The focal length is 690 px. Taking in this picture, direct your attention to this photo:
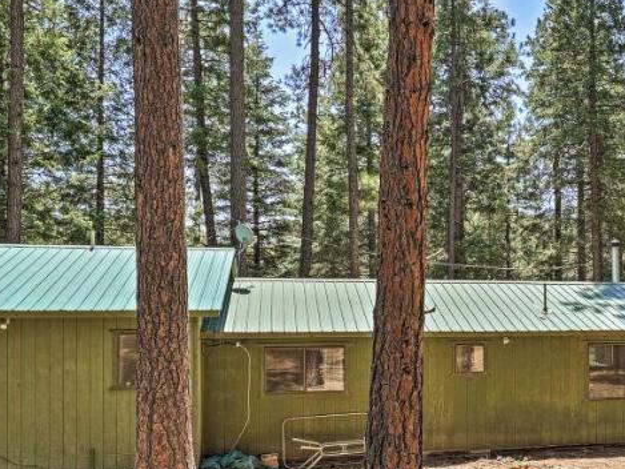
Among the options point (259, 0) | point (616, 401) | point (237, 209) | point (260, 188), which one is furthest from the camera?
point (260, 188)

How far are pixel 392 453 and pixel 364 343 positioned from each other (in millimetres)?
6229

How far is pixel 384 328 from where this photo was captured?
17.4 feet

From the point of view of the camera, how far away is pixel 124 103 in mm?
24450

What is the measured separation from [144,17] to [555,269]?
18.5 meters

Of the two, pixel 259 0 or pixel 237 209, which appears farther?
pixel 259 0

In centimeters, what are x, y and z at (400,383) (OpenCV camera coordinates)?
(69, 114, 520)

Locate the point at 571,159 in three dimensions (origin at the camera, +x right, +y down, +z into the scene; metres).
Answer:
(8.79, -2.58, 22.48)

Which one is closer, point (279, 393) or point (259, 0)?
point (279, 393)

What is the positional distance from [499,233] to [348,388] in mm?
17209

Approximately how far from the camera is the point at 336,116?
26.0 metres

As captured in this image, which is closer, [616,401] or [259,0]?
[616,401]

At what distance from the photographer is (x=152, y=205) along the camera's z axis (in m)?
7.33

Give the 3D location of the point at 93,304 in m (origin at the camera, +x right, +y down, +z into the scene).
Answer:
(-2.79, 1.04, 10.56)

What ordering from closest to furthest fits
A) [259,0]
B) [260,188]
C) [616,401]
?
[616,401] < [259,0] < [260,188]

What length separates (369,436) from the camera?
17.4ft

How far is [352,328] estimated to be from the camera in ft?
37.1

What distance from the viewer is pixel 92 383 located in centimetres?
1048

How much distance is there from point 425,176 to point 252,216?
68.4 ft

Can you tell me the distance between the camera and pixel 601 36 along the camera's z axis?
20.5 meters

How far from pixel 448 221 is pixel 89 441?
1507 centimetres

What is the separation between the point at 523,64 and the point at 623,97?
181 inches

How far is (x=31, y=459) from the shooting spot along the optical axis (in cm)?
1032
